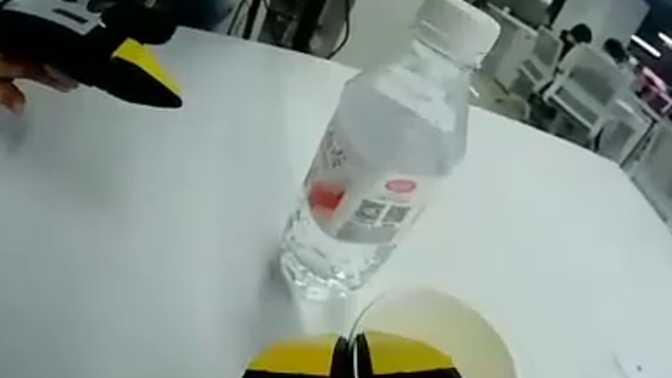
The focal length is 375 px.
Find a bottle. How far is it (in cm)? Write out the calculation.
Location: (382, 172)
Edges: (328, 126), (444, 176)
Size in the image = √((444 - 328)² + (176 - 126)²) = 126 px
Real size ≈ 5.4 cm
Distance from the camera = focal length × real size / size in the image = 375 × 5.4 / 126 = 16.1 cm
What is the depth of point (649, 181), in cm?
186.6
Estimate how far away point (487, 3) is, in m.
4.451
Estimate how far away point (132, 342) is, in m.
0.148
